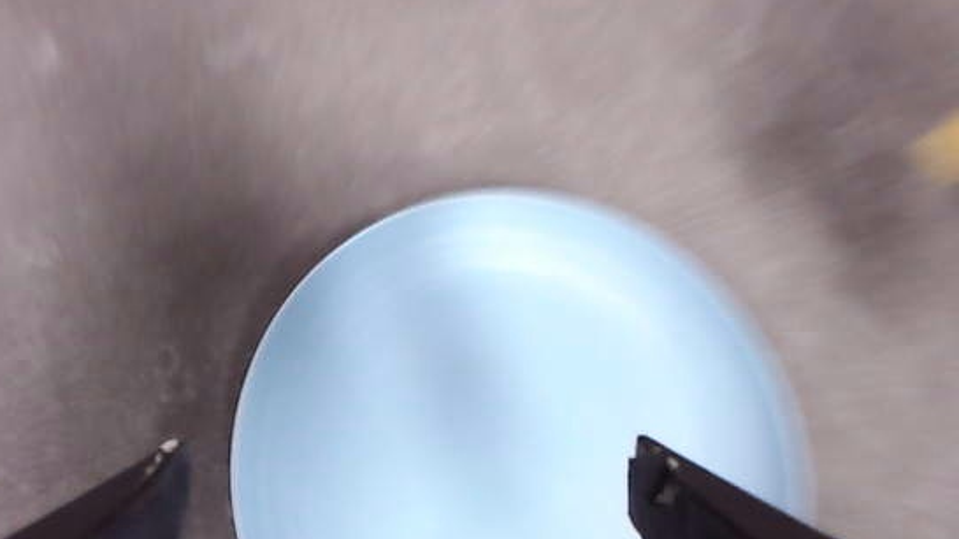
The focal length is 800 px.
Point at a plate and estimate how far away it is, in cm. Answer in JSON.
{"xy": [511, 464], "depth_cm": 28.6}
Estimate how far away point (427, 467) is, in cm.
28.2
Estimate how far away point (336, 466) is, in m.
0.278
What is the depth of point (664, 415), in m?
0.298
